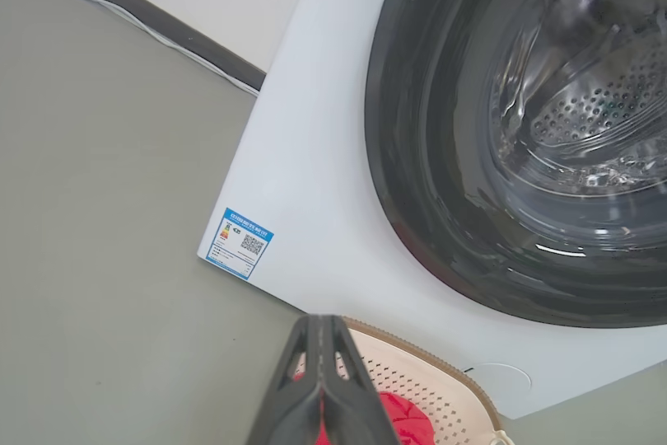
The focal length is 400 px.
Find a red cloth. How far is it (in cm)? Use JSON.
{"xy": [413, 426], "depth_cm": 46.9}
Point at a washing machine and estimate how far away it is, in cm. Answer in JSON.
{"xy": [542, 177], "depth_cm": 41.0}
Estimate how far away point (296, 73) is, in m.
0.371
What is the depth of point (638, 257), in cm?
40.1
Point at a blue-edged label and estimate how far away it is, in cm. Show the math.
Position in the image: (241, 239)
Endpoints: (216, 233), (260, 257)
Apparent size = sqrt((260 - 216)**2 + (257 - 233)**2) = 50 px
Real size ~ 6.7 cm
Depth = focal length * real size / apparent size = 400 * 6.7 / 50 = 53.6 cm
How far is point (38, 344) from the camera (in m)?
0.422
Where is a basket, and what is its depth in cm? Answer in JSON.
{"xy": [410, 372], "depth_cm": 50.8}
